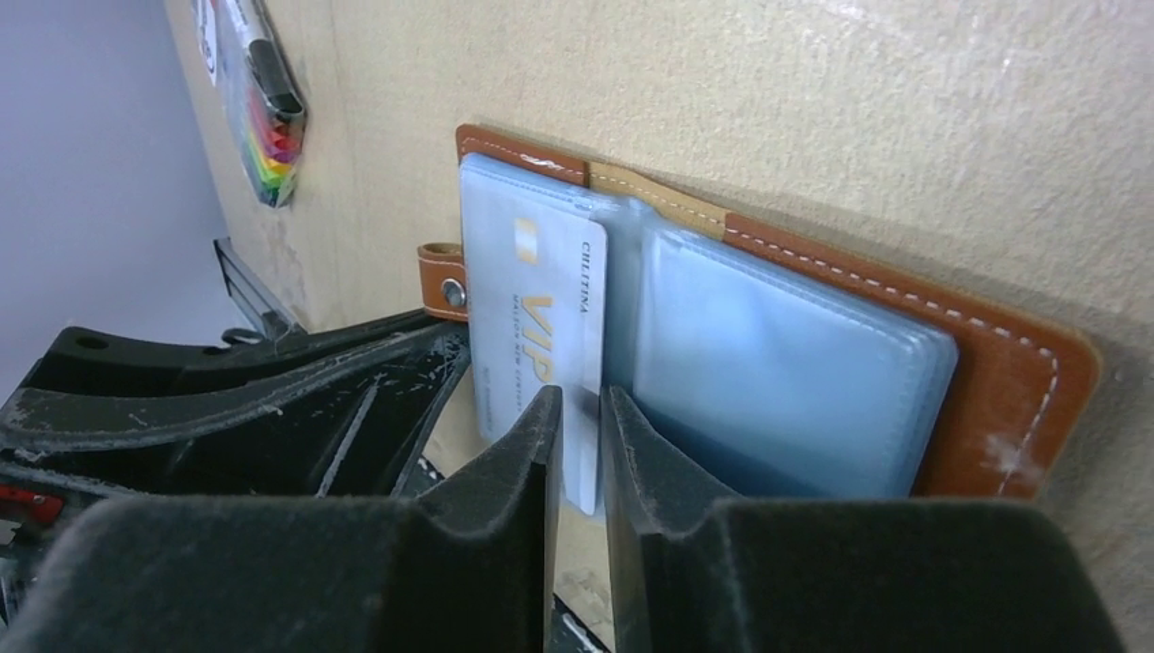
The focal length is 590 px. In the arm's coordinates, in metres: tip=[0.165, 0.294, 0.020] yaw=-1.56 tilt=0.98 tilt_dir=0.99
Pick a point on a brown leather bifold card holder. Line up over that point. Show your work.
Brown leather bifold card holder: at (1024, 381)
Spot straight below the gripper: (583, 395)
Gap right in the picture ≈ 0.085 m
Gap up in the picture ≈ 0.037 m
Picture right, in the arm's axes = (cos(yaw), sin(yaw)) = (cos(-1.56), sin(-1.56)) = (0.011, -1.000)
Picture up, in the arm's axes = (-sin(yaw), cos(yaw)) = (1.000, 0.011)
Move = gap right × picture right + gap up × picture up = 0.085 × (0.011, -1.000) + 0.037 × (1.000, 0.011) = (0.038, -0.085) m
Goal = tip + move = (0.165, 0.294) + (0.038, -0.085) = (0.203, 0.209) m
Length of the move = √(0.038² + (-0.085)²) = 0.093 m
Lined up already (within 0.02 m)? 0.093 ≥ 0.02, so no
